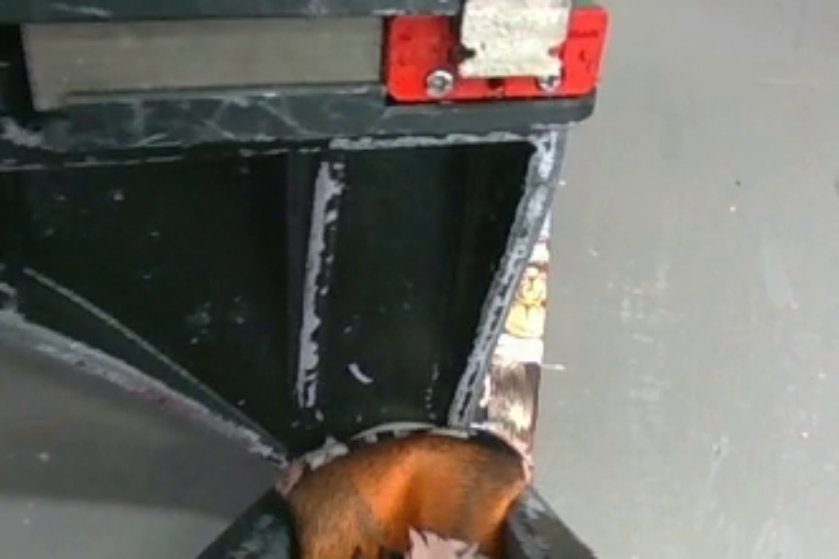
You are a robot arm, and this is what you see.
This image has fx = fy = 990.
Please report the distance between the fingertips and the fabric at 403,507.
Around 1.7 cm to the fabric at 403,507.
